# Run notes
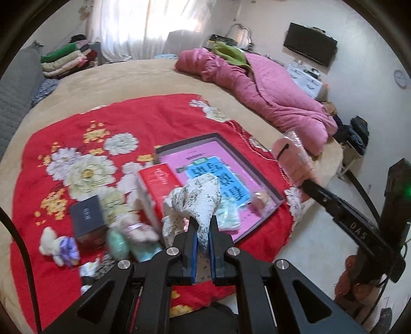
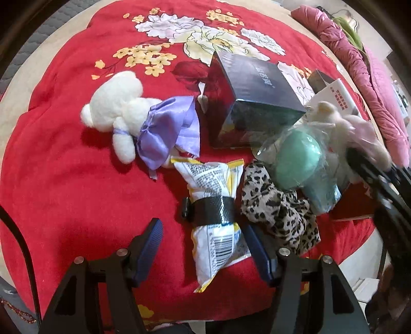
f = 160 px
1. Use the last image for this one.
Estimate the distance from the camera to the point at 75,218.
10.2 centimetres.
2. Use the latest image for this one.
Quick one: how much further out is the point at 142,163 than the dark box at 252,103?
3.5 centimetres.
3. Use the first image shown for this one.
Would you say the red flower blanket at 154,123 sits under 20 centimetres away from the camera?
No.
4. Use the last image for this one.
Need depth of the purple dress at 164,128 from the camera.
10.7 centimetres.
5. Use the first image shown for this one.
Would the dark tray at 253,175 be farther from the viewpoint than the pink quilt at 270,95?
No.
